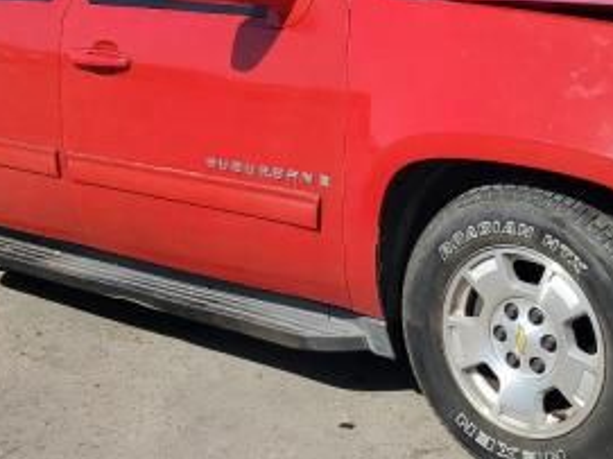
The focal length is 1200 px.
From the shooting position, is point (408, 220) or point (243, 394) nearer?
point (408, 220)

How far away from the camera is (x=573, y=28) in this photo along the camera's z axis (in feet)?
9.43

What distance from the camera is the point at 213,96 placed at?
3.66 metres

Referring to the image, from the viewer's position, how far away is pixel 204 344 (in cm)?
448

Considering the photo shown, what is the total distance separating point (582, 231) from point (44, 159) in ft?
7.06

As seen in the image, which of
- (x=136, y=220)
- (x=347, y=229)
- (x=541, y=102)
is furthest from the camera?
(x=136, y=220)

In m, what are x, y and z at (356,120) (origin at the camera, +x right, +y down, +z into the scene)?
(0.14, -0.30, 3.32)

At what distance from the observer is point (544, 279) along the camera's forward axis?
3.03m

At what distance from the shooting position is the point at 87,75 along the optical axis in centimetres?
405

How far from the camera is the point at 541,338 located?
3082mm

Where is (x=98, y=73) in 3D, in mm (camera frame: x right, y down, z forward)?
(-681, -514, 4006)

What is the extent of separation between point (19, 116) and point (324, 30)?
147cm

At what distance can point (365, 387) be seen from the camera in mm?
4004

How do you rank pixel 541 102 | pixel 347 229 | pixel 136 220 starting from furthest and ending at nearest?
pixel 136 220
pixel 347 229
pixel 541 102

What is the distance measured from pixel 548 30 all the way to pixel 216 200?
1.27m

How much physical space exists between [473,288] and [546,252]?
0.28 m

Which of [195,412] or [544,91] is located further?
[195,412]

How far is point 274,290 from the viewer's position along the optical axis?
3776mm

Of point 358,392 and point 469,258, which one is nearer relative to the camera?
point 469,258

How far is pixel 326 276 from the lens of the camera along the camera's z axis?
3.55m

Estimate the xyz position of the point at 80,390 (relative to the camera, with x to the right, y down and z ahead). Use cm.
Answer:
(-76, 54, 412)

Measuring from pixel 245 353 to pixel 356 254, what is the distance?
1071 mm

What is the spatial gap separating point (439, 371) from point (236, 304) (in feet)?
2.65
